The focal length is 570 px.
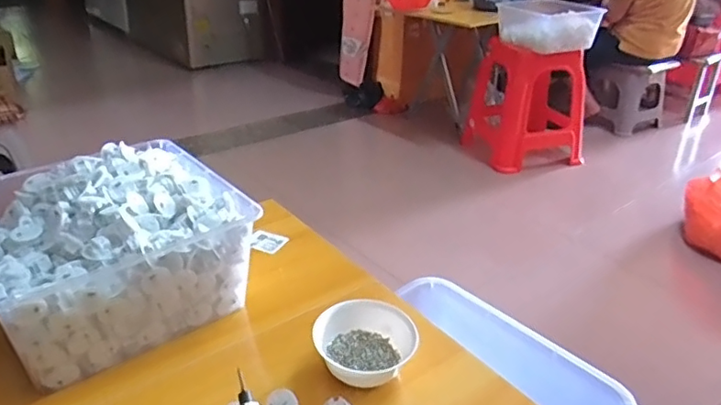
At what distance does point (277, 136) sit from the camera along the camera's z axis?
8.068ft

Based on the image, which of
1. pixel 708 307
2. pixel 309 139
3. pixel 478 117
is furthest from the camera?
pixel 309 139

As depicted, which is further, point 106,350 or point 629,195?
point 629,195

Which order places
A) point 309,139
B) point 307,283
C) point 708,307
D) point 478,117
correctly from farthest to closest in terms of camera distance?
point 309,139, point 478,117, point 708,307, point 307,283

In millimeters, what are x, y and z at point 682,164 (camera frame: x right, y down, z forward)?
(1329, -158, 2366)

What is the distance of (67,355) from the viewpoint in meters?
0.600

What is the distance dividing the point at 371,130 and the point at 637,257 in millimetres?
1222

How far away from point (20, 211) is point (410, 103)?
2.006 meters

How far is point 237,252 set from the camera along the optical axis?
692mm

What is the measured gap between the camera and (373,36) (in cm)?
249.6

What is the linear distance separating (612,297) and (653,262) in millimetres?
159

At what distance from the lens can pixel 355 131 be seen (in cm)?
254.4

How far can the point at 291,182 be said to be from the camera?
2309mm

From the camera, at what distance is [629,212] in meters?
1.795

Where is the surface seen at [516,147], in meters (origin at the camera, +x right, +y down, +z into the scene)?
(0.567, -0.202, 2.074)

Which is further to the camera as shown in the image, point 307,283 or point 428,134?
point 428,134

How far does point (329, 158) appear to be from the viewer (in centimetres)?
244.5

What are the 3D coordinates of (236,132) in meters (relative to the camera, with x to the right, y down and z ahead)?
(-0.518, -0.293, 2.365)

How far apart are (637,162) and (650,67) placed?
379 millimetres

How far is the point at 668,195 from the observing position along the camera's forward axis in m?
1.987

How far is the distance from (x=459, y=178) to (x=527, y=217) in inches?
12.70

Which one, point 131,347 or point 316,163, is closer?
point 131,347

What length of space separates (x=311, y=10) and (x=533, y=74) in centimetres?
124.8
